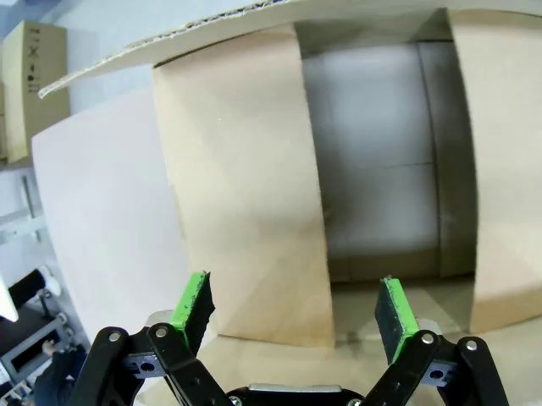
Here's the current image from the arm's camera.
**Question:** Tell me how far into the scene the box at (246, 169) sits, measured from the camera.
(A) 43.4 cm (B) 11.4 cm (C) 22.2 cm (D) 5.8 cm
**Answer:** C

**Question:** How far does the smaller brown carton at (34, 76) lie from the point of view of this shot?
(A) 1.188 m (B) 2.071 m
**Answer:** A

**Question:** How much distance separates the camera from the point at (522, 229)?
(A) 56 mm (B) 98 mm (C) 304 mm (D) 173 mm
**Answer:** D

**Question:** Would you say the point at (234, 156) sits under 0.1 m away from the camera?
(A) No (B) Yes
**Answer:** A

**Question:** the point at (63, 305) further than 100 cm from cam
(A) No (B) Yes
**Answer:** B

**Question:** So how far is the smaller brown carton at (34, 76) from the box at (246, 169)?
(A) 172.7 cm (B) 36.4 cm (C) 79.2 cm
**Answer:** A

